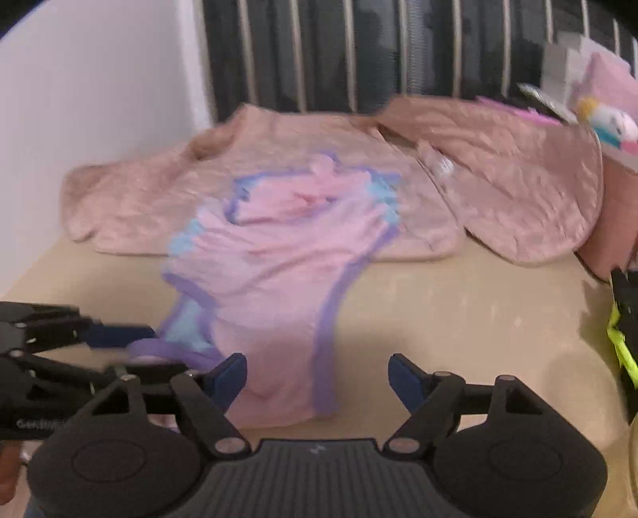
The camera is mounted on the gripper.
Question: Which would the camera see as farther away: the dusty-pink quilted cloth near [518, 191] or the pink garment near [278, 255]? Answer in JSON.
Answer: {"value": "dusty-pink quilted cloth"}

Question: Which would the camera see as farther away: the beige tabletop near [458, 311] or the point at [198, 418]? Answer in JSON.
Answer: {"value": "beige tabletop near [458, 311]"}

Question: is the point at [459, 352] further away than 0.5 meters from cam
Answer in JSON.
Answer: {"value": false}

